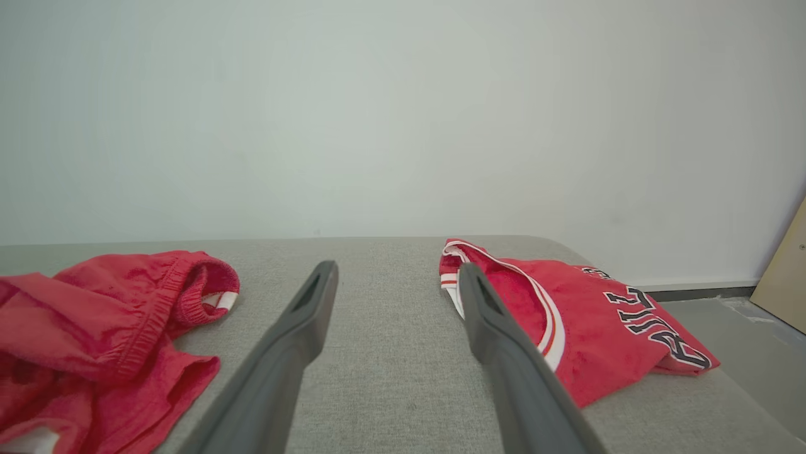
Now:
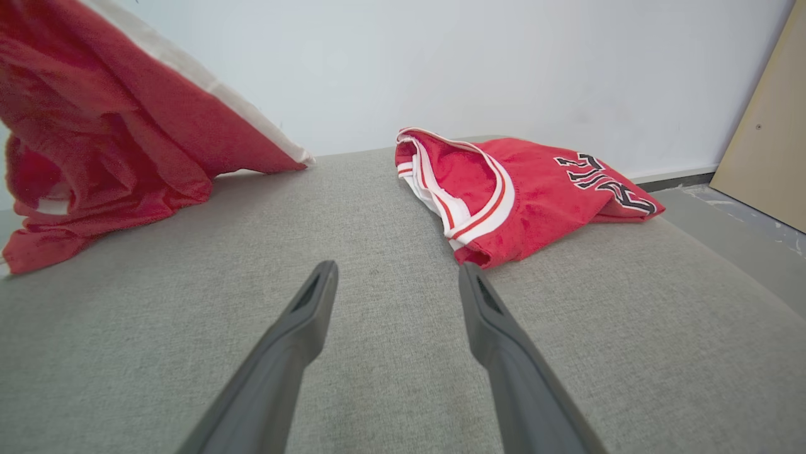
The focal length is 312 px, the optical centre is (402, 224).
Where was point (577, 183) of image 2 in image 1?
[628, 325]
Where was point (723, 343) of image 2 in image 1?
out of view
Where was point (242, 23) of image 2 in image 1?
[307, 103]
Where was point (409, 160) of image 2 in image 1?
[454, 271]
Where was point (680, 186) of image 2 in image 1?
[718, 297]
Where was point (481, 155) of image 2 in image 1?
[528, 280]
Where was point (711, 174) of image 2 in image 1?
[752, 288]
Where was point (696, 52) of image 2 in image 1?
[738, 169]
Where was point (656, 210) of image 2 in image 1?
[711, 365]
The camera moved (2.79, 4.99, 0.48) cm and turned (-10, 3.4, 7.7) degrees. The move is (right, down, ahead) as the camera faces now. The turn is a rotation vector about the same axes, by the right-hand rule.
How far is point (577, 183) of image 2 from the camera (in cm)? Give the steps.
In image 1: (628, 325)
Lens distortion: small
Without the rotation = (628, 325) rotated by (10, -3.4, -7.7) degrees = (602, 238)
Disparity in y = 238 − 183 = 55 px
Pixels from centre = 238 − 224 = 14 px
Depth = (focal length × move down − pixels from centre × move ahead) / disparity = (312 × 4.99 − 14 × 0.48) / 55 = (1556.88 − 6.72) / 55 = 1550.16 / 55 = 28.2 cm
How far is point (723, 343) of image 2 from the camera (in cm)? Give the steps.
In image 1: out of view, so can't triangulate
Depth by eye ≈ 17.8 cm
